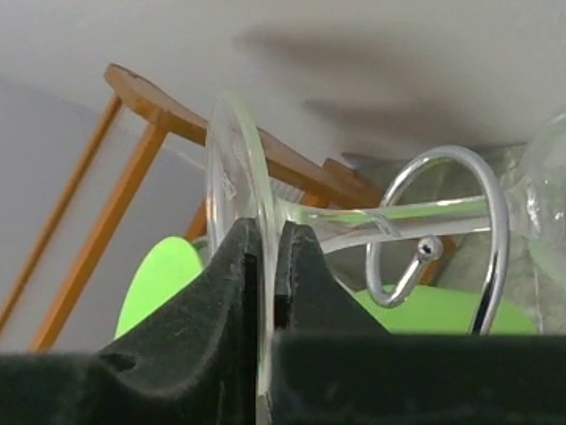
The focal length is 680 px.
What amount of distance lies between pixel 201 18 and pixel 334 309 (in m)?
0.452

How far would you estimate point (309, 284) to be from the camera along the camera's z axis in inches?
4.13

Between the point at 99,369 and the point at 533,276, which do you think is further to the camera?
the point at 533,276

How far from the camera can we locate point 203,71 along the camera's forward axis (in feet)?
1.980

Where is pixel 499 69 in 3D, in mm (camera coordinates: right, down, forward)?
(155, -102, 474)

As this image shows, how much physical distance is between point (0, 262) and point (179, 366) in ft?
2.366

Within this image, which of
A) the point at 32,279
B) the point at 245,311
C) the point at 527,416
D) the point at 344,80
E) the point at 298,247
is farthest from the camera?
the point at 344,80

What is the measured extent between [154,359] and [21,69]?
0.703 metres

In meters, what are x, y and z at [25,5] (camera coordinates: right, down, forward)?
(-0.216, -0.174, 0.564)

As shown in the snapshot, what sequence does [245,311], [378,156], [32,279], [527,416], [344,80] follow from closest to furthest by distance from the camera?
[527,416] → [245,311] → [32,279] → [344,80] → [378,156]

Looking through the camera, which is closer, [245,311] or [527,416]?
[527,416]

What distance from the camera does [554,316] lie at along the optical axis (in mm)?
494

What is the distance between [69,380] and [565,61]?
466 mm

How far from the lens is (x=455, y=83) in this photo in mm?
511

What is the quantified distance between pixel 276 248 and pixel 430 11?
339mm

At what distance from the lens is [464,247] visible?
1.882 feet

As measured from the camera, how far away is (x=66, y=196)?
1.655ft

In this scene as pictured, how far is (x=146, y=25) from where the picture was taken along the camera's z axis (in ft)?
1.791

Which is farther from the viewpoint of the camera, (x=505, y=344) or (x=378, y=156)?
(x=378, y=156)

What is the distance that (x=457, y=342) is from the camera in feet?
0.115

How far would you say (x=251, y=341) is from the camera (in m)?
0.099

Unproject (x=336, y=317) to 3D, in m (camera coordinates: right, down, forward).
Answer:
(0.007, 0.014, 0.091)

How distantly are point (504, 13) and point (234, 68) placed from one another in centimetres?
25.1
